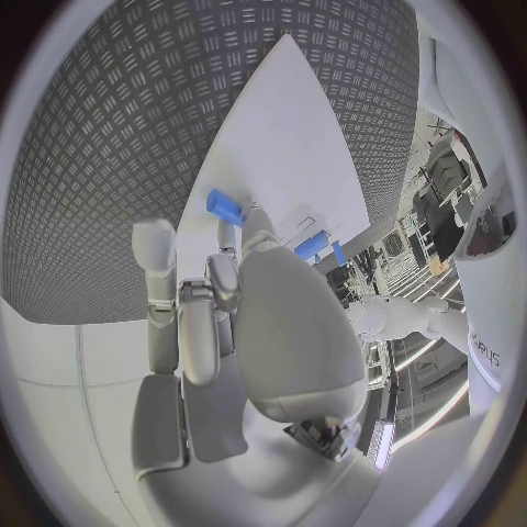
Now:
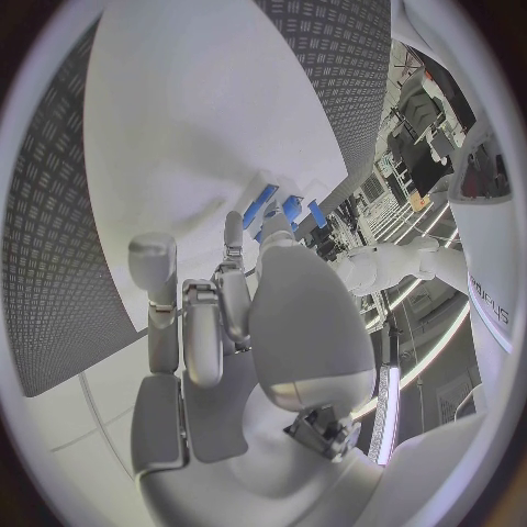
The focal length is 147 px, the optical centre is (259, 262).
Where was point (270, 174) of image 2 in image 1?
[309, 208]
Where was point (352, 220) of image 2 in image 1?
[370, 271]
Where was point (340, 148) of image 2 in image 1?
[365, 201]
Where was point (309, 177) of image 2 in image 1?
[336, 219]
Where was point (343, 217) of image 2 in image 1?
[360, 266]
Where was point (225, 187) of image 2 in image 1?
[278, 208]
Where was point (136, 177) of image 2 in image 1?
[230, 178]
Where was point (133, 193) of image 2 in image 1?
[222, 187]
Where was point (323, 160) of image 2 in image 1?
[350, 208]
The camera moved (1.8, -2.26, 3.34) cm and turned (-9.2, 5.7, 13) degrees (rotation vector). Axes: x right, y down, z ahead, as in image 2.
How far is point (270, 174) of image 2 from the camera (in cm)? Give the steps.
Match in image 1: (309, 208)
Lens distortion: too large to triangulate
Depth by eye ≈ 12.0 cm
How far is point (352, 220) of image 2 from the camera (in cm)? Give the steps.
Match in image 1: (370, 271)
Lens distortion: too large to triangulate
Depth by eye ≈ 67.6 cm
